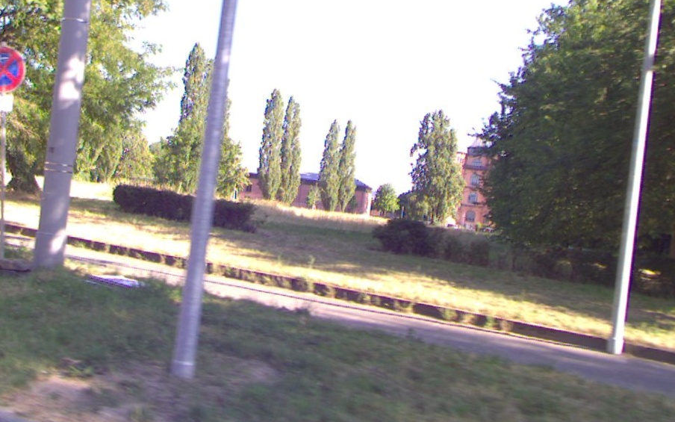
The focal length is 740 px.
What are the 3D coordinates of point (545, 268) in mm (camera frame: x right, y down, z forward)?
(4642, 1252, 17240)

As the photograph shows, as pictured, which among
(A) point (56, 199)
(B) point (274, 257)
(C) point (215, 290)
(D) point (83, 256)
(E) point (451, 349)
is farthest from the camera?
(B) point (274, 257)

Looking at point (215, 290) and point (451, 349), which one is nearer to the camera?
point (451, 349)

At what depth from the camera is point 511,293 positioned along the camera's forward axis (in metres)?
13.6

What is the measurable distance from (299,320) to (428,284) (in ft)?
15.1

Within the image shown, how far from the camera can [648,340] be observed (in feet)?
33.0

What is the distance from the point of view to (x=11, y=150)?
22.9 m

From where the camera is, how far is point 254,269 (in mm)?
12602

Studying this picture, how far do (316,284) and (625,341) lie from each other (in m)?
4.53

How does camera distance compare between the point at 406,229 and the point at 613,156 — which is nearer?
the point at 613,156

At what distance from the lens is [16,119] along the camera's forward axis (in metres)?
23.0

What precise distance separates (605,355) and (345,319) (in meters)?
3.28

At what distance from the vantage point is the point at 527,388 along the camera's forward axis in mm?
6789

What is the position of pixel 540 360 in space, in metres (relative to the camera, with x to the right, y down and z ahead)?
(2.31, 1.65, 8.75)

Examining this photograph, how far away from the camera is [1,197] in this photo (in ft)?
74.5

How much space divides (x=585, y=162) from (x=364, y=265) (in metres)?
7.80

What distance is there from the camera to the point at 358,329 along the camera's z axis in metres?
9.24

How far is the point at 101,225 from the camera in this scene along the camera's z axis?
17.8 meters

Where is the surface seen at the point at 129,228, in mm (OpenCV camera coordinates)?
(-5143, 417, 17719)

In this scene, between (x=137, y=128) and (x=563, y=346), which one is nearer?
(x=563, y=346)

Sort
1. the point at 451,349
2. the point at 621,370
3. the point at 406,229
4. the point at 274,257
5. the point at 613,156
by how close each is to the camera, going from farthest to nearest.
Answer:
the point at 406,229, the point at 613,156, the point at 274,257, the point at 621,370, the point at 451,349

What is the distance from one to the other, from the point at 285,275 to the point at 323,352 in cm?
533

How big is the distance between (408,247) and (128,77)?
1485 centimetres
